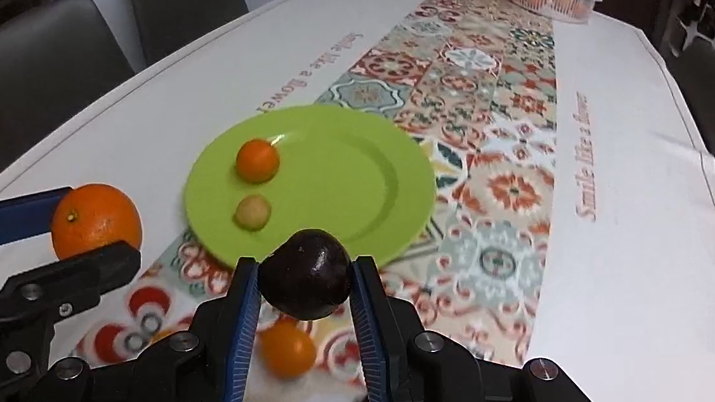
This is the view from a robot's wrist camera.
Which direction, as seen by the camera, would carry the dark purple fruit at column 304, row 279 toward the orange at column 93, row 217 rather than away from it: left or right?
left

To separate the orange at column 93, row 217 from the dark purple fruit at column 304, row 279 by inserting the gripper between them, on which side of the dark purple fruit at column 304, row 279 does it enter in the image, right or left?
left

